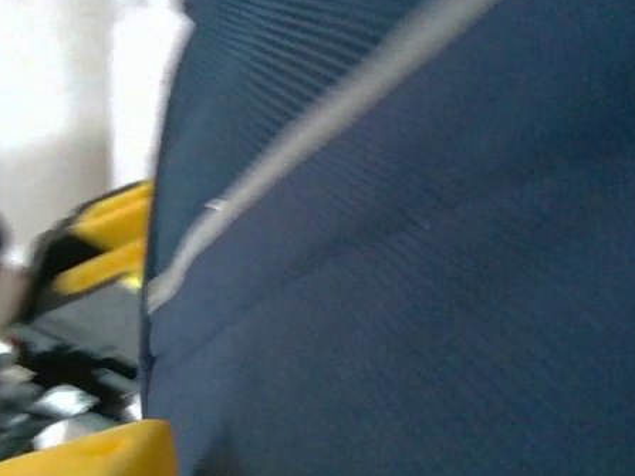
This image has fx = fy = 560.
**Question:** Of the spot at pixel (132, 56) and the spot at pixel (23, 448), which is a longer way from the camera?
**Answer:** The spot at pixel (132, 56).

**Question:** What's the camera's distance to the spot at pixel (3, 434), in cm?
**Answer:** Approx. 27.5 centimetres.

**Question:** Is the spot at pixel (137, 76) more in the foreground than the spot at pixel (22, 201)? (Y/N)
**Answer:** Y.

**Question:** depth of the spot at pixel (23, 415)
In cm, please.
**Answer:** Approx. 27.1 centimetres.

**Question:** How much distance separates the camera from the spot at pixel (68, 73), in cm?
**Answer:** Approx. 69.6 centimetres.

